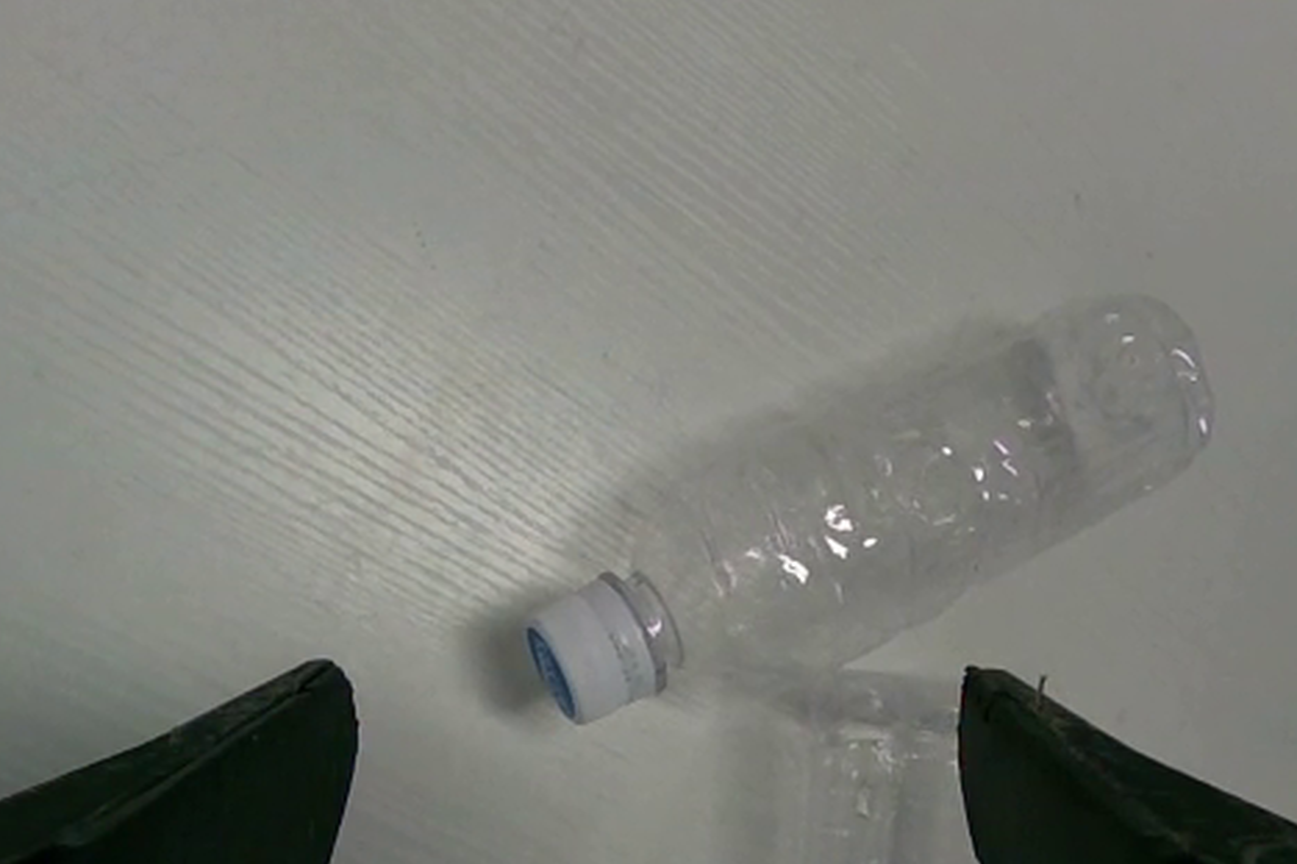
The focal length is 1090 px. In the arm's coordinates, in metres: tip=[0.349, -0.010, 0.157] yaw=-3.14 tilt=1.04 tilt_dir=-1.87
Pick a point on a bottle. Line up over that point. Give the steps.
Bottle: at (856, 518)
Where the gripper would land: (419, 676)
Offset right in the image ≈ 0.091 m
Offset up in the image ≈ 0.039 m
Image right, in the arm's axes = (cos(yaw), sin(yaw)) = (cos(-3.14), sin(-3.14)) = (-1.000, -0.002)
Image up, in the arm's axes = (-sin(yaw), cos(yaw)) = (0.002, -1.000)
Move = offset right * image right + offset up * image up = 0.091 * (-1.000, -0.002) + 0.039 * (0.002, -1.000) = (-0.091, -0.039) m
Target = tip + move = (0.349, -0.010) + (-0.091, -0.039) = (0.258, -0.049) m
Distance to move = sqrt((-0.091)^2 + (-0.039)^2) = 0.099 m
Lined up already (within 0.02 m)? 0.099 >= 0.02, so no
